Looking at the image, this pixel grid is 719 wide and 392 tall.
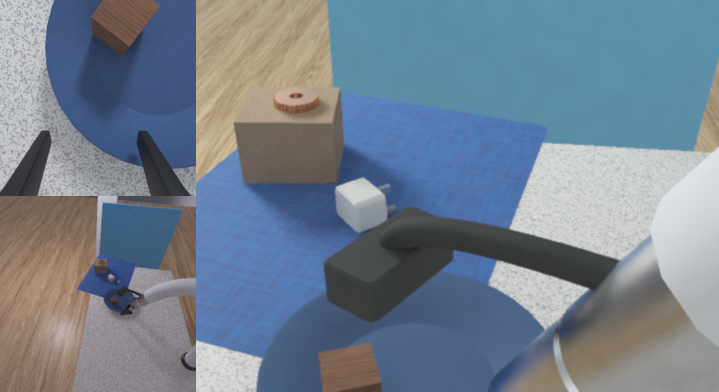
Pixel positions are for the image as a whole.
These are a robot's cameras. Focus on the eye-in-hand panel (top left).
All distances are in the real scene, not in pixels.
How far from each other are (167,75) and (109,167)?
0.363 feet

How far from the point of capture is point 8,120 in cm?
16.0

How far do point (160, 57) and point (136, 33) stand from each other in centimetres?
5.1

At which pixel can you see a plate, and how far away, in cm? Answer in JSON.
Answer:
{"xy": [164, 79], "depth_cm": 15.2}

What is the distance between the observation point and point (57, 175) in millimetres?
163

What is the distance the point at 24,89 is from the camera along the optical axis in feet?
0.518

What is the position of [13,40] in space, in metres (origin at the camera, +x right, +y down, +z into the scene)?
(-0.087, -0.059, 0.155)

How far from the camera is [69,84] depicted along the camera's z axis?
14.1 centimetres

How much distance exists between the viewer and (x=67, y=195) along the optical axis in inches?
6.46

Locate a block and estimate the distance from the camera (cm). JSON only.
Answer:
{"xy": [121, 21], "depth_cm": 11.2}

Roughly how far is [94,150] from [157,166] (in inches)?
3.12

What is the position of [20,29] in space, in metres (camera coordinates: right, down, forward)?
(-0.078, -0.069, 0.155)

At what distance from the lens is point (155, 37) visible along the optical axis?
0.150 metres

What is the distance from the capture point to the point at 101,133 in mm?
142

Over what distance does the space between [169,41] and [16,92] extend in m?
0.161

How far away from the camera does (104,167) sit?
16.2cm
